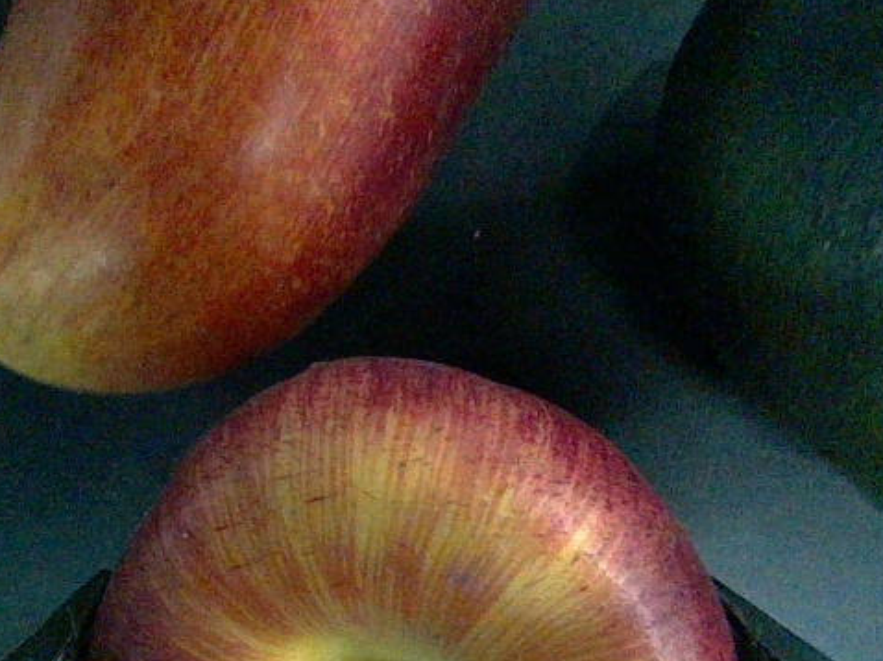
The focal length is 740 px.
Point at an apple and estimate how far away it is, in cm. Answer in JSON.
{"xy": [409, 595], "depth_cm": 7.0}
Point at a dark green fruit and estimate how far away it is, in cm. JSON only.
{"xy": [835, 228], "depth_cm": 7.8}
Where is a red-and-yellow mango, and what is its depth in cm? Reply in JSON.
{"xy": [215, 168], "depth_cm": 8.2}
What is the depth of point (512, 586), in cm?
6.9
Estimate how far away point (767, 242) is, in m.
0.085
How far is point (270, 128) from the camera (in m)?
0.081
